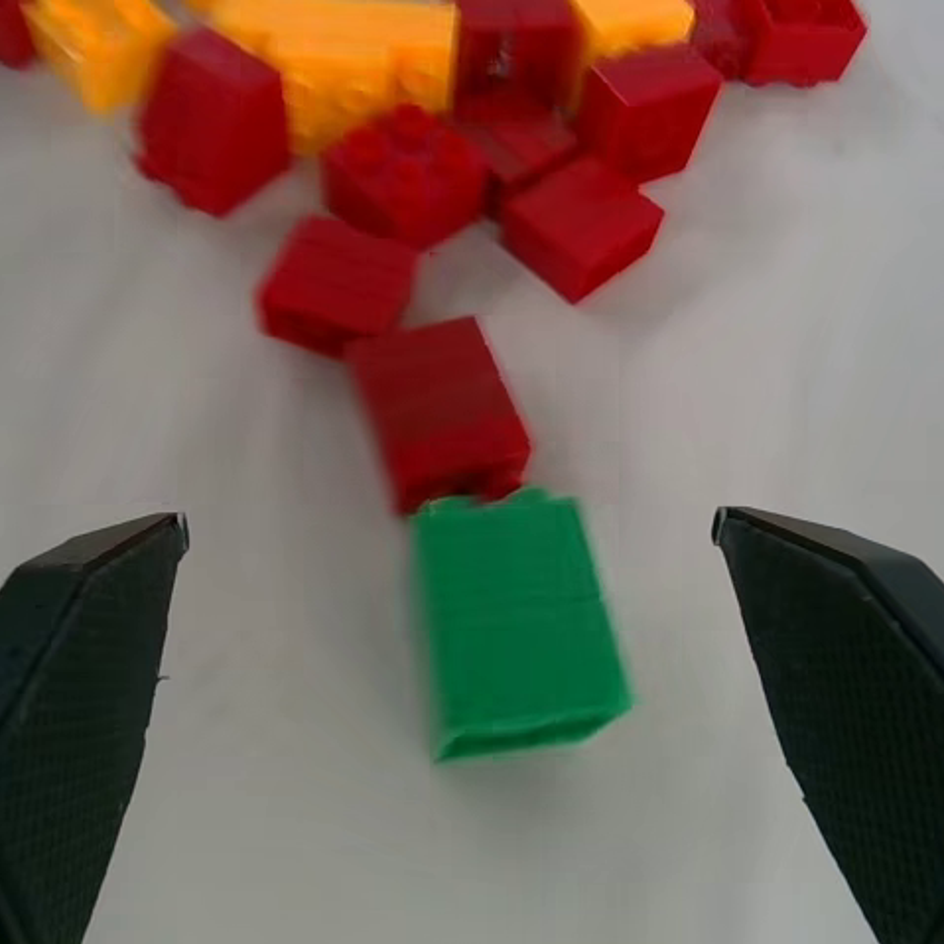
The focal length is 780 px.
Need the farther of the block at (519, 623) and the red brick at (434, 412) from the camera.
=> The red brick
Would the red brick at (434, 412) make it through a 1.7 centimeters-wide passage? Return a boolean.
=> False
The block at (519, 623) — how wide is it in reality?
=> Around 33 millimeters
